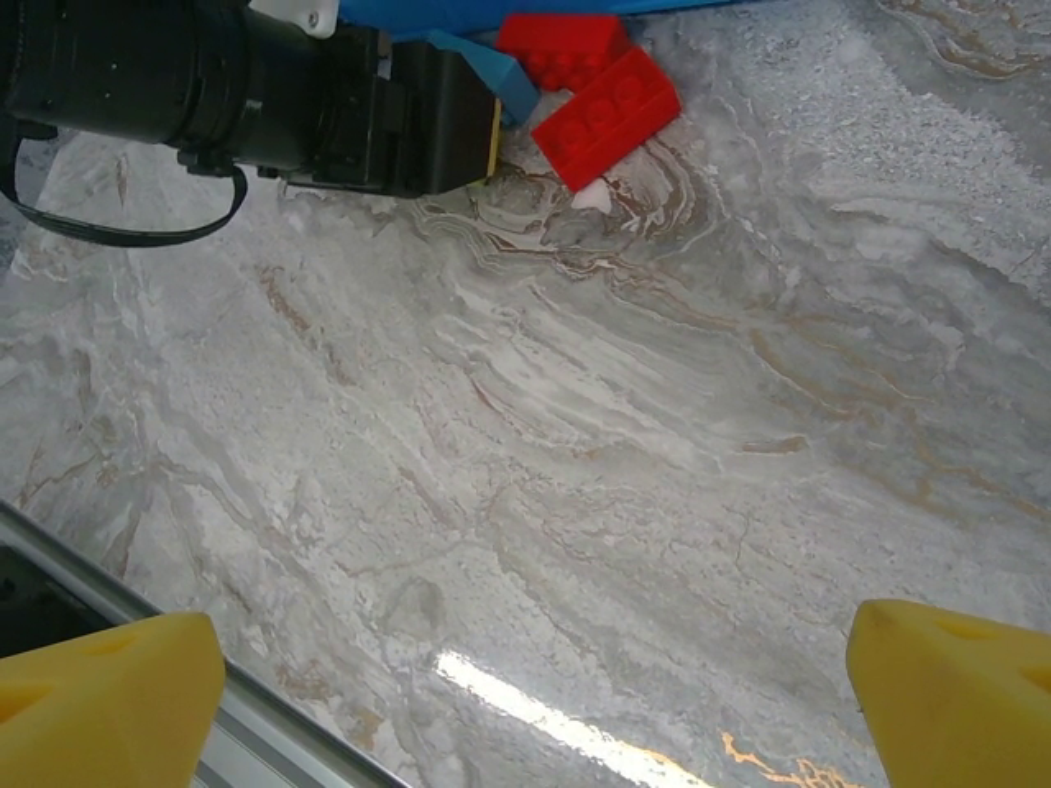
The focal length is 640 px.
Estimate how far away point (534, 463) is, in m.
0.299
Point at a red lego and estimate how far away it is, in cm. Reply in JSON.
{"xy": [629, 102], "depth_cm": 29.3}
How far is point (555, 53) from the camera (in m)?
0.307
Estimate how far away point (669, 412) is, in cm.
27.7
